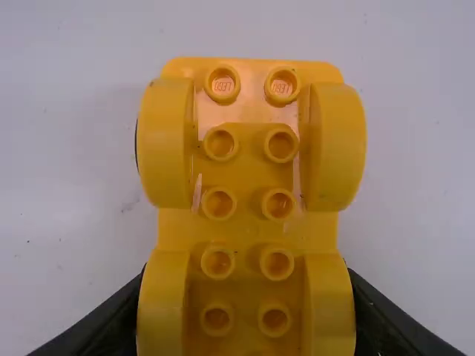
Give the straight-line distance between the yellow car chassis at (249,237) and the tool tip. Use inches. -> Approximately 0.9 inches
